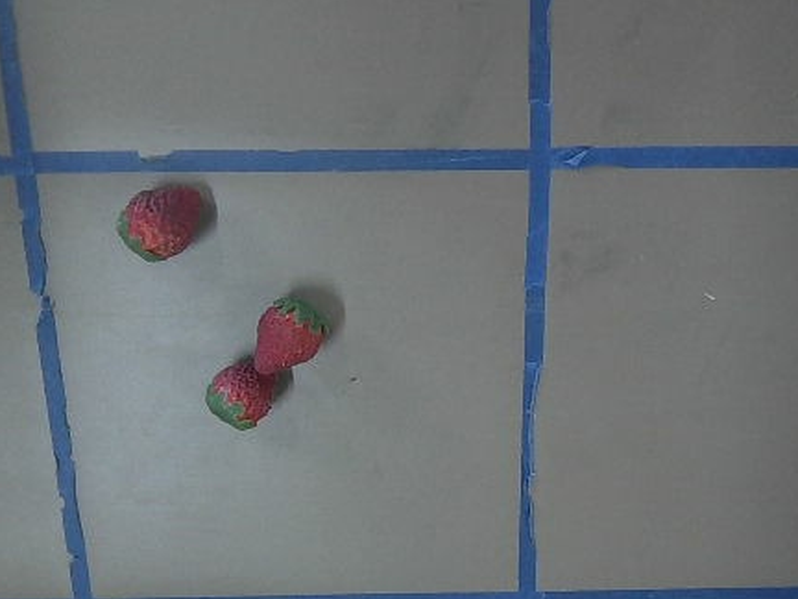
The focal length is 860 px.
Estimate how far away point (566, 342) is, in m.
0.435
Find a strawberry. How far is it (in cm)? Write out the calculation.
Location: (159, 220)
Edges: (140, 256), (176, 185)
Size in the image = √((176 − 140)² + (256 − 185)²) = 80 px
Physical size ≈ 3.7 cm
Depth = focal length × physical size / size in the image = 860 × 3.7 / 80 = 39.8 cm
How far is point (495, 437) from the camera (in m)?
0.448
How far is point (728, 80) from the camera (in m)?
0.401
